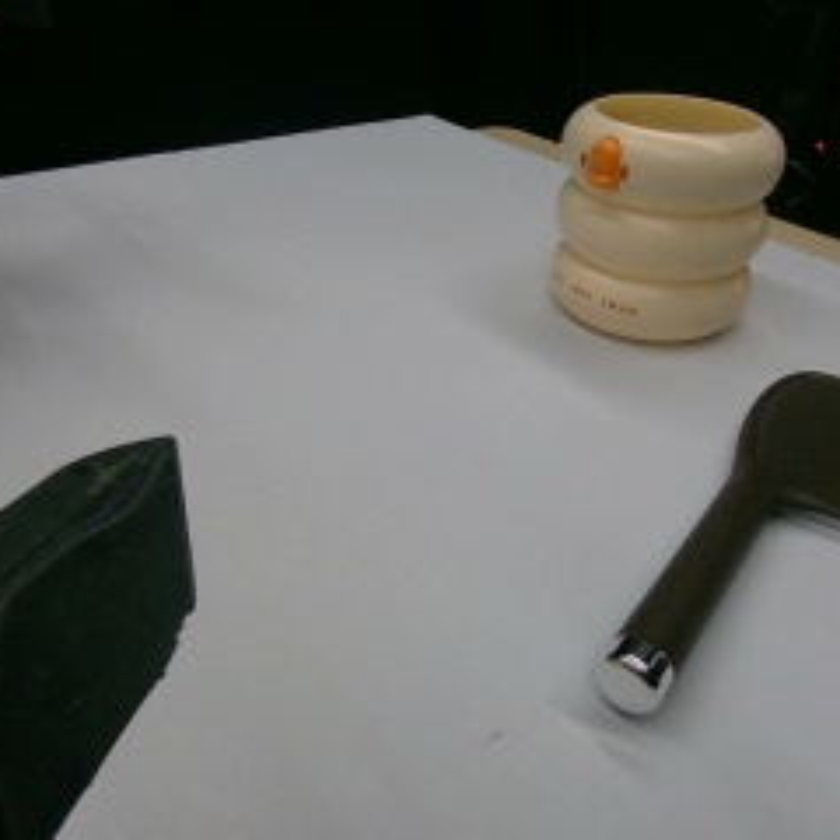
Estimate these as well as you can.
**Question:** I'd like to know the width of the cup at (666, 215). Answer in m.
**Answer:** 0.097 meters.

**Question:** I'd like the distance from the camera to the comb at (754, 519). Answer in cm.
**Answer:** 25.1 centimeters.

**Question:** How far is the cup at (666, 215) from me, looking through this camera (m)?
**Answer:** 0.333 meters.

